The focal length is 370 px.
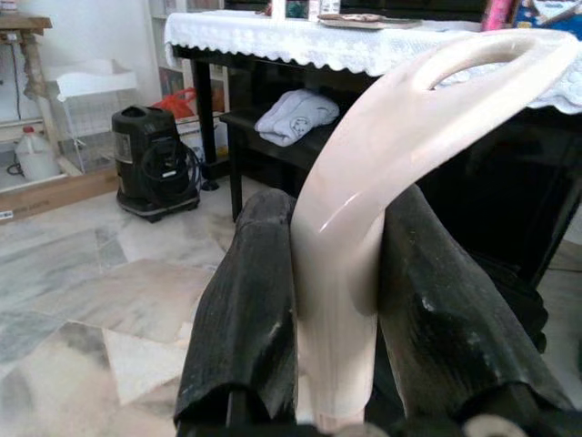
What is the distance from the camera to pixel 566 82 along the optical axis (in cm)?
63.8

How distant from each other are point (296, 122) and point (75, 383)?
861 millimetres

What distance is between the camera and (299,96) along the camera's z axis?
1099mm

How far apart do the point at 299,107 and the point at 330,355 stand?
1040 mm

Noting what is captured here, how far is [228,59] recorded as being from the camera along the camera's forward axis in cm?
128.1

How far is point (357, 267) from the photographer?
0.071 m

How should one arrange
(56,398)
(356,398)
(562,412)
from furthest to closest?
(56,398)
(356,398)
(562,412)

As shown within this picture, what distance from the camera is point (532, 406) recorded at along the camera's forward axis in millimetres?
65

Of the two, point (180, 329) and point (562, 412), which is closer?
point (562, 412)

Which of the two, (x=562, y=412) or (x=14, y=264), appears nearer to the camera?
(x=562, y=412)

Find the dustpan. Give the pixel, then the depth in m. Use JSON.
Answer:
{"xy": [364, 209], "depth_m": 0.062}

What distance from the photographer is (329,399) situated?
0.101 metres

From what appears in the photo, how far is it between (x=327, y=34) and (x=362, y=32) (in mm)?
94

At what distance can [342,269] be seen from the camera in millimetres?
70

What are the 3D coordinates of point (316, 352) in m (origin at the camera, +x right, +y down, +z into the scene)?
(0.007, 0.034, 0.090)

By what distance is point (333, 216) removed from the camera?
0.065 meters

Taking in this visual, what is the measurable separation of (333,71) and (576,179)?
63.5 centimetres

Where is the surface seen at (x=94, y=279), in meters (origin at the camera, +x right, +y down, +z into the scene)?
(-0.625, 0.213, 1.169)
